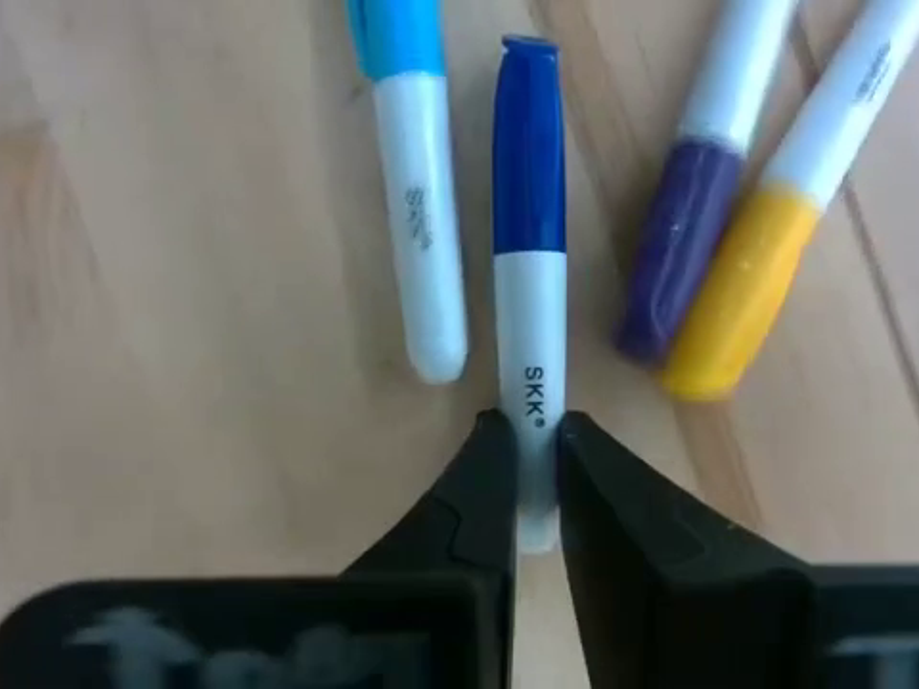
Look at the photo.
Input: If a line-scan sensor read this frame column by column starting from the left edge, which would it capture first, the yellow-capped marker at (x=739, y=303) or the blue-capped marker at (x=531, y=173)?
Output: the blue-capped marker
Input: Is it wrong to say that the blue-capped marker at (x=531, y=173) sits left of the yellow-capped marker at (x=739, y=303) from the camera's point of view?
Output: no
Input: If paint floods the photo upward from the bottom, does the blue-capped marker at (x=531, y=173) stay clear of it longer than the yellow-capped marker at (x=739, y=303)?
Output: yes
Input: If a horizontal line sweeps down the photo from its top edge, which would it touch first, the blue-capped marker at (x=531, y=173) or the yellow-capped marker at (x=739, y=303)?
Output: the blue-capped marker
